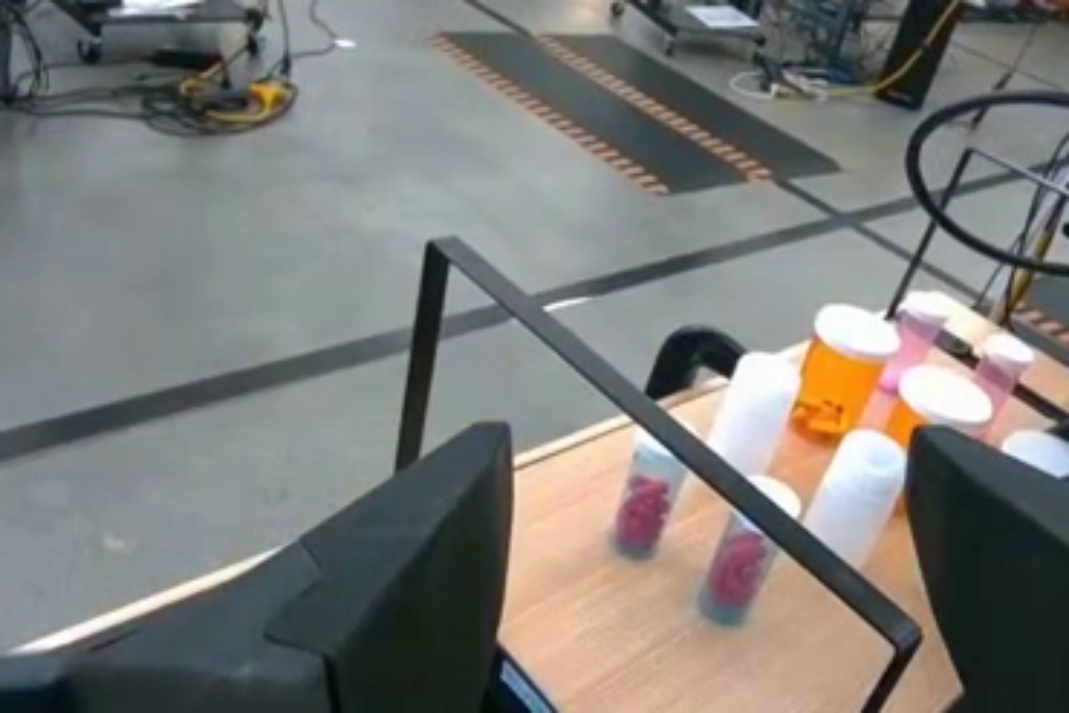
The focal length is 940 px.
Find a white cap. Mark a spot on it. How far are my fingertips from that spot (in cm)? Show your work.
Where the fingertips would meet: pixel (716, 463), depth ≈ 11.0 cm
White cap: pixel (847, 324), depth ≈ 49.7 cm
Forward = object depth − fingertip depth = 49.7 − 11.0 = 38.7 cm
Right of the fingertips ≈ 10.6 cm
Down from the fingertips ≈ -0.6 cm
Total distance = √(forward² + right² + down²) = √(38.7² + 10.6² + (-0.6)²) = 40.1 cm
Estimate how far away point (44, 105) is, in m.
2.49
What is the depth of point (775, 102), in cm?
396.0
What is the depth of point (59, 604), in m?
1.28
